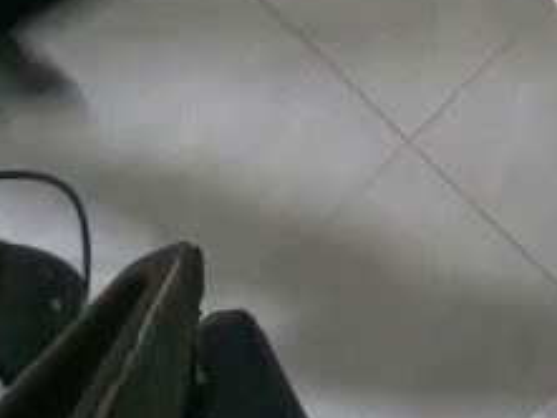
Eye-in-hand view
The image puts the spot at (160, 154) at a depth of 72.8 centimeters.
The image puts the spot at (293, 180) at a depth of 75.7 centimeters.
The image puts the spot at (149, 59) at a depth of 69.1 centimeters.
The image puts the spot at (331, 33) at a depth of 70.1 centimeters.
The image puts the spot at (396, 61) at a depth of 71.8 centimeters.
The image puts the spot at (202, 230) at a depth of 77.2 centimeters.
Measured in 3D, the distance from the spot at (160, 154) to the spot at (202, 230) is 8.3 centimeters.
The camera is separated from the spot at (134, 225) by 75.5 centimeters.
